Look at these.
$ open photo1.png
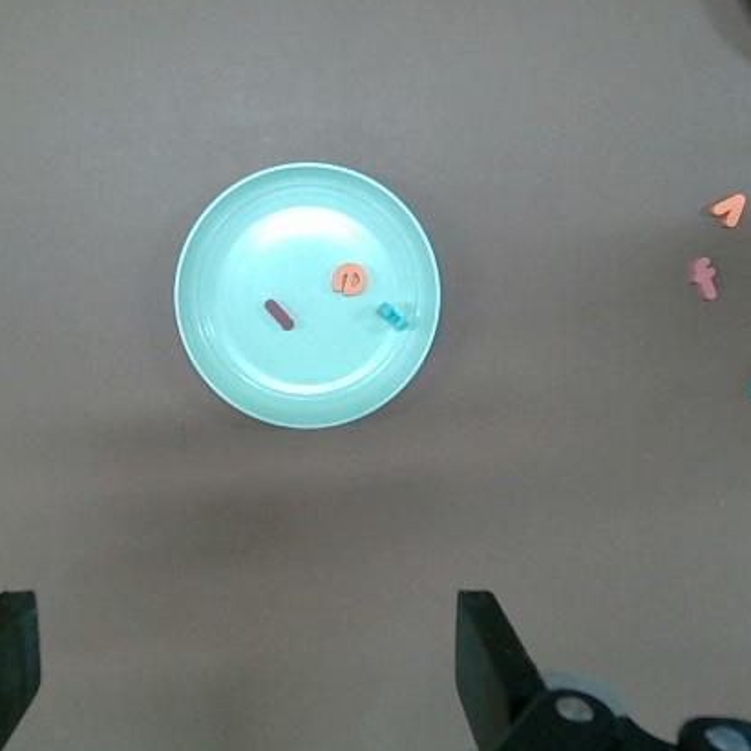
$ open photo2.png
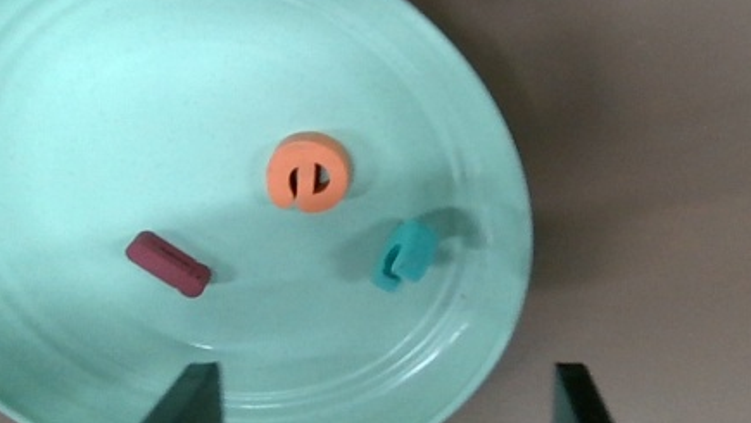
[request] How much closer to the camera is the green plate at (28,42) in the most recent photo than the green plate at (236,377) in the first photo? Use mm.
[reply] 348 mm
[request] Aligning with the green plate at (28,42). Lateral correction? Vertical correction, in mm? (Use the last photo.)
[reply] left 106 mm; up 86 mm
